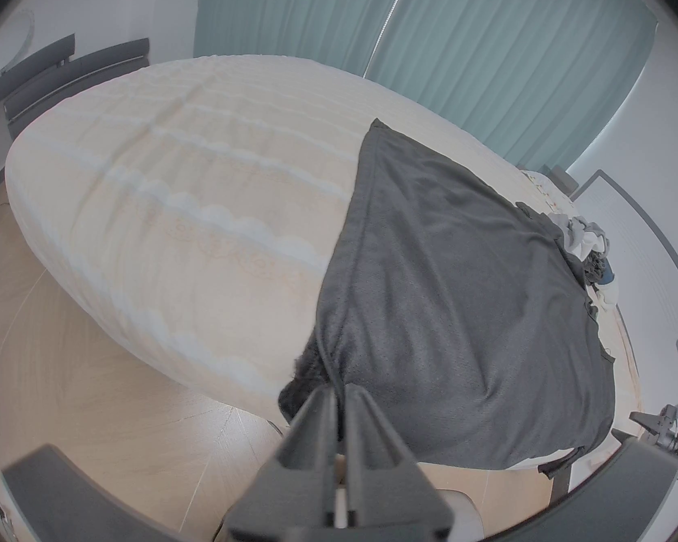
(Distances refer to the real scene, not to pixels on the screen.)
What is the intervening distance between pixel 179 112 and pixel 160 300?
0.827 ft

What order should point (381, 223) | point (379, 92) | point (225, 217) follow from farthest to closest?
point (379, 92) → point (381, 223) → point (225, 217)

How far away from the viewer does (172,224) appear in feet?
0.357

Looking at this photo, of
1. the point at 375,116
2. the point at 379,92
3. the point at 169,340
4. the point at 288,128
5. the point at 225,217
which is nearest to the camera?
the point at 169,340

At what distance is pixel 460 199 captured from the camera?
24.3 cm

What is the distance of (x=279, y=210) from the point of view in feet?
0.454

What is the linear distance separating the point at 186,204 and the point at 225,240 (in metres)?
0.044

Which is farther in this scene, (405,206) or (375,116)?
(375,116)

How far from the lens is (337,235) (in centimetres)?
14.2

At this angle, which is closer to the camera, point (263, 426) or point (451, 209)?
point (451, 209)

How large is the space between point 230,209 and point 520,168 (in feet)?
6.509

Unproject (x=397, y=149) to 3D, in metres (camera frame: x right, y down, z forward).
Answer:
(0.078, -0.165, 0.257)

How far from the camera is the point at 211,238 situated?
11.2 centimetres

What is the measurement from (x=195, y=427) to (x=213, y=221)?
477 millimetres

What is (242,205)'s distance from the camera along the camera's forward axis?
5.17 inches

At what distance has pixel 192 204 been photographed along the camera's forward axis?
0.121 meters

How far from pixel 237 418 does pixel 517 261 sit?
585 millimetres

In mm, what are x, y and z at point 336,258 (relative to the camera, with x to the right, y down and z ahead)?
(-2, -8, 130)

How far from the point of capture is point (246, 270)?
0.108 meters

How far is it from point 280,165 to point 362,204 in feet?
0.260

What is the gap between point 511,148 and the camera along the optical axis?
1152 mm

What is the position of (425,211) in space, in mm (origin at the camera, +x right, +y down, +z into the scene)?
(87, -61, 199)

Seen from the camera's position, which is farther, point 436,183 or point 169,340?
point 436,183
